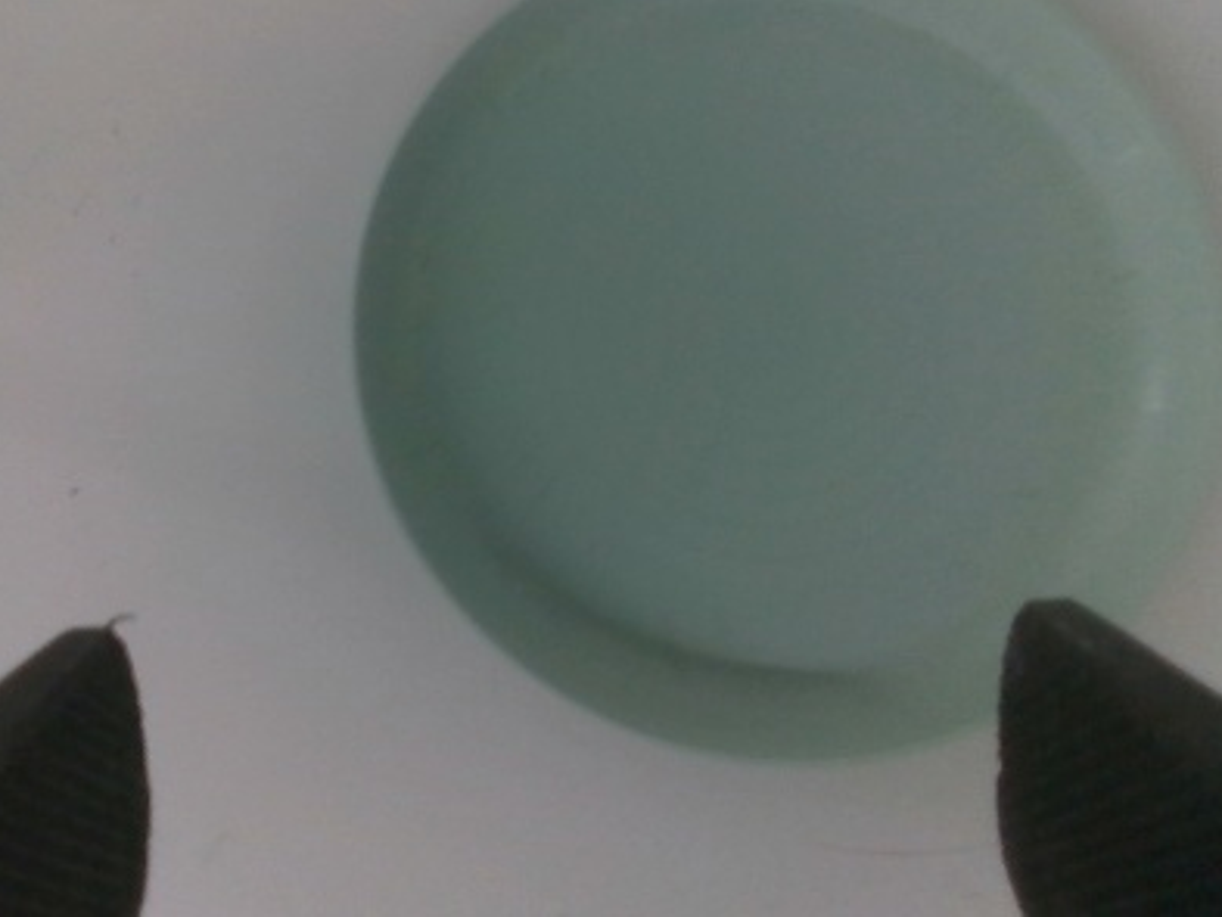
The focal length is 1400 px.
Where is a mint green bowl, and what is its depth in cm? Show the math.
Position in the image: (794, 309)
Edge pixels: (444, 582), (1127, 84)
Span in the image = √((1127 - 444)² + (582 - 84)²) = 845 px
Physical span ≈ 18.7 cm
Depth = focal length · physical span / span in the image = 1400 · 18.7 / 845 = 31.0 cm
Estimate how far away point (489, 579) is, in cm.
30.3
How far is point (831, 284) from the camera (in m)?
0.316
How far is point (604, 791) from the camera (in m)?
0.306
